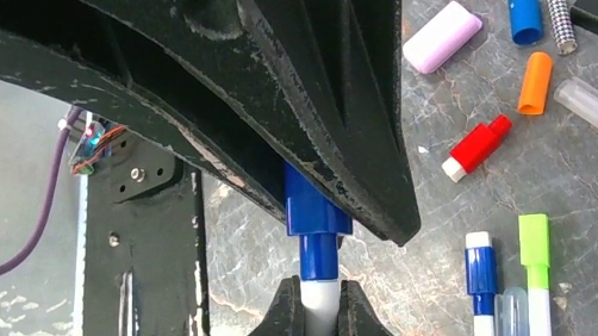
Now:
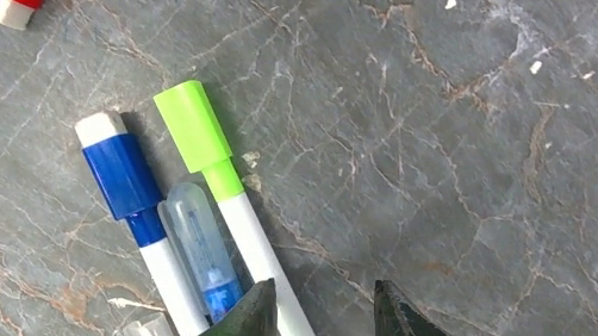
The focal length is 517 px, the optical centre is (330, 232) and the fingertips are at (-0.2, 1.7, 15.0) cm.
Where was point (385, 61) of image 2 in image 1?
out of view
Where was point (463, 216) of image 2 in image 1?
out of view
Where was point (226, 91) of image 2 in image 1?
[562, 242]
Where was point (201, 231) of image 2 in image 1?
[517, 319]
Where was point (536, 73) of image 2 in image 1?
out of view
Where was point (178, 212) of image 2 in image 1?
[507, 301]
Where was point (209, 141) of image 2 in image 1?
[540, 249]
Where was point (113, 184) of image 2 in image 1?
[475, 271]
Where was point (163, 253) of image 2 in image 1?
[489, 323]
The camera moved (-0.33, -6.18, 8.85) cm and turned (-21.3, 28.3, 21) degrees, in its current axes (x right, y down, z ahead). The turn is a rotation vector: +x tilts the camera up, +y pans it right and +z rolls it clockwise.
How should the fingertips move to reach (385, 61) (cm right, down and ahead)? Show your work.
In image 1: out of view, so can't triangulate
Depth ≈ 15.2 cm
Right of the camera = (x − centre x) × depth / focal length = (385 − 330) × 15.2 / 517 = 1.6 cm
Down from the camera = (y − centre y) × depth / focal length = (61 − 232) × 15.2 / 517 = -5.0 cm
Offset = (right, down, depth) − fingertips = (1.6, -5.0, 15.2) − (-0.2, 1.7, 15.0) = (1.8, -6.7, 0.2) cm
Is that point where the fingertips would close? no
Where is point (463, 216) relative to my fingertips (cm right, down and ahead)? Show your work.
In image 1: out of view, so can't triangulate
Depth ≈ 16.1 cm
Right of the camera = (x − centre x) × depth / focal length = (463 − 330) × 16.1 / 517 = 4.1 cm
Down from the camera = (y − centre y) × depth / focal length = (216 − 232) × 16.1 / 517 = -0.5 cm
Offset = (right, down, depth) − fingertips = (4.1, -0.5, 16.1) − (-0.2, 1.7, 15.0) = (4.3, -2.2, 1.1) cm
Is that point where the fingertips would close? no
